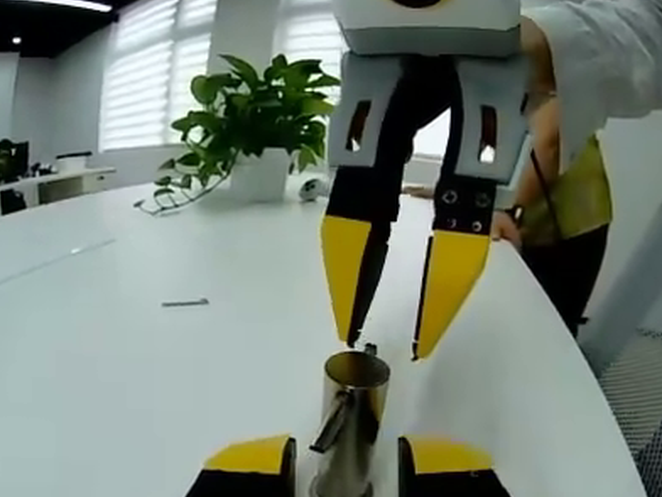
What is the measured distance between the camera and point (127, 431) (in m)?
0.133

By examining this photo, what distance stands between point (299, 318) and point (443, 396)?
0.410ft

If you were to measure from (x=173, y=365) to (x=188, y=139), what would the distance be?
1.985ft

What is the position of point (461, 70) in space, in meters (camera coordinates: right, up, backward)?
(0.055, 0.078, -0.133)

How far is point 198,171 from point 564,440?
746 mm

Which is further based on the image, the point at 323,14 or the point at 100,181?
the point at 100,181

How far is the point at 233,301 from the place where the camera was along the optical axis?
0.287 meters

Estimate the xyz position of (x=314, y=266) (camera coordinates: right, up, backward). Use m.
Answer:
(-0.018, -0.019, -0.393)

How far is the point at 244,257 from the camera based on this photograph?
405 mm

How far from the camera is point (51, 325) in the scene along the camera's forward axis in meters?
0.211

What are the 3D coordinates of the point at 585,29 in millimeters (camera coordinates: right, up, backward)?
(158, 145, -151)

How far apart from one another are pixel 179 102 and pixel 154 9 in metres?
1.310

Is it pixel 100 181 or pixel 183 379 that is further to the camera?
pixel 100 181

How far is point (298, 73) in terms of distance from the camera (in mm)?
746

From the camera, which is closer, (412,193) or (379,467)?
(379,467)

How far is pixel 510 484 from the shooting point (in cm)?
11.6

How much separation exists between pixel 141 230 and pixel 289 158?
1.284 ft

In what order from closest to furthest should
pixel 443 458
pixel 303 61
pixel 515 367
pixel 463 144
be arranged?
1. pixel 443 458
2. pixel 463 144
3. pixel 515 367
4. pixel 303 61

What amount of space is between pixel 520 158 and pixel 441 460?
4.28 inches

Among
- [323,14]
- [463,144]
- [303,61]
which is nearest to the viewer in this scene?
[463,144]

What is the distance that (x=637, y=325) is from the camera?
0.648 feet

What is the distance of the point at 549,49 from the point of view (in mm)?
160

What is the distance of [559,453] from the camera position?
130mm
